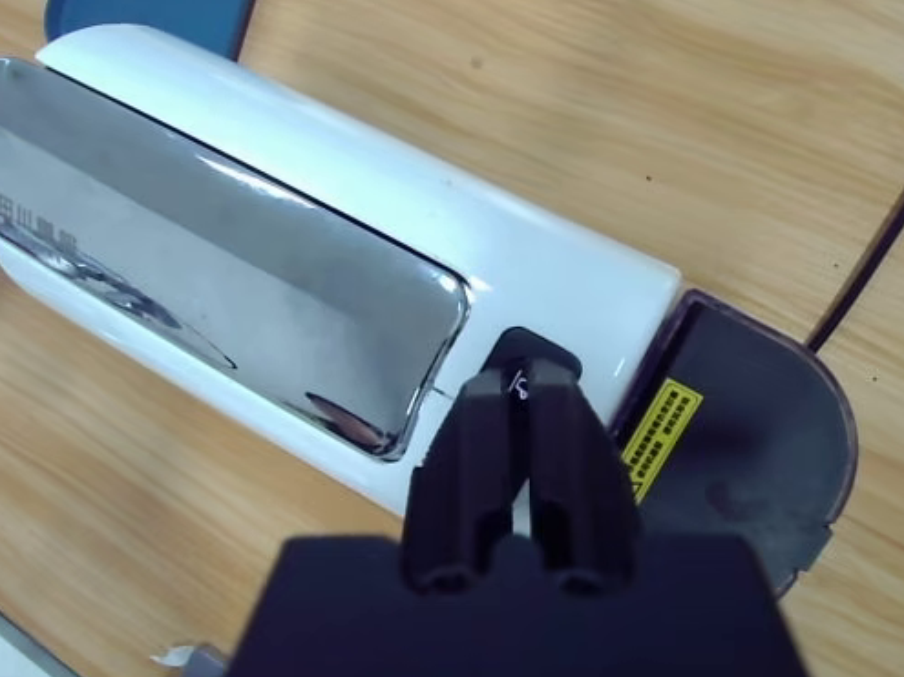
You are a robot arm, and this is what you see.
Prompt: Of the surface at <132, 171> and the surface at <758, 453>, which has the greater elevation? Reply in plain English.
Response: It's the surface at <132, 171>.

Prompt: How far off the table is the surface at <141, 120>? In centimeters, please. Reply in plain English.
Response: Its height is 21.7 centimetres.

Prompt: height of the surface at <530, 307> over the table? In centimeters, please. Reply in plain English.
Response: Its height is 21.0 centimetres.

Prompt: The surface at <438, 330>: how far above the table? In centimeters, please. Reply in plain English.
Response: Its height is 21.5 centimetres.

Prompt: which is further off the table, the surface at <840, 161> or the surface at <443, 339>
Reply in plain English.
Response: The surface at <443, 339> is higher.

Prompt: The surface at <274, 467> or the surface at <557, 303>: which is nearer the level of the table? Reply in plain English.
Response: It's the surface at <274, 467>.

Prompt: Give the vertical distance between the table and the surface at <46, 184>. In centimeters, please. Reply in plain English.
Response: Its height is 22.0 centimetres.

